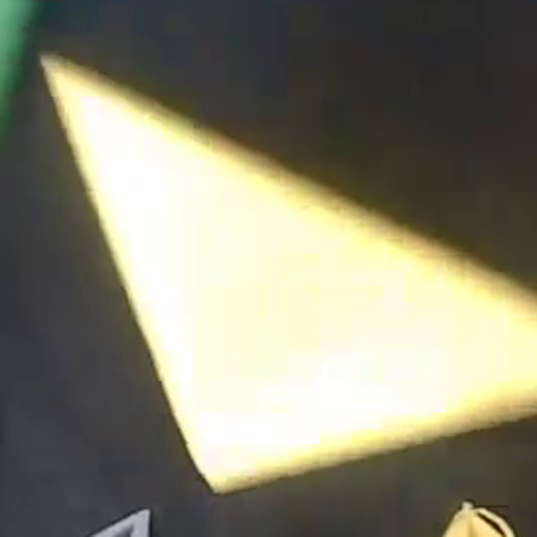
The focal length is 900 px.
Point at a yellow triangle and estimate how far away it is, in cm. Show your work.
Location: (318, 334)
Edges: (203, 472), (338, 198)
Size in the image = √((338 − 203)² + (472 − 198)²) = 305 px
Physical size ≈ 5.2 cm
Depth = focal length × physical size / size in the image = 900 × 5.2 / 305 = 15.3 cm
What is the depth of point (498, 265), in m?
0.141
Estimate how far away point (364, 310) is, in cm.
14.4
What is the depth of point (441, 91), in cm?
13.1
